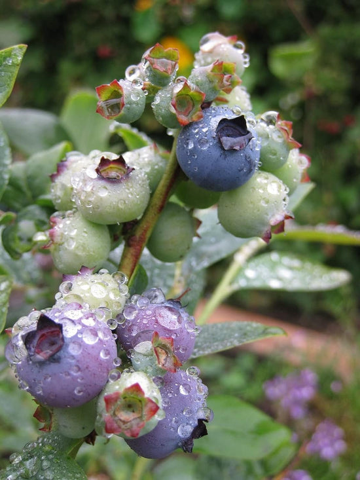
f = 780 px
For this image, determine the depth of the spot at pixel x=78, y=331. about 0.105 m
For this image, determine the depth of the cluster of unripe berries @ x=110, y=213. about 0.120 m
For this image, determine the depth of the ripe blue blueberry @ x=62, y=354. about 0.103 m
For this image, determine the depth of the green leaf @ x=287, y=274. about 0.214 m
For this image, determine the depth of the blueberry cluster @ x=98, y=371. about 0.105 m
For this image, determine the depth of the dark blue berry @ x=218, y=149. about 0.118 m
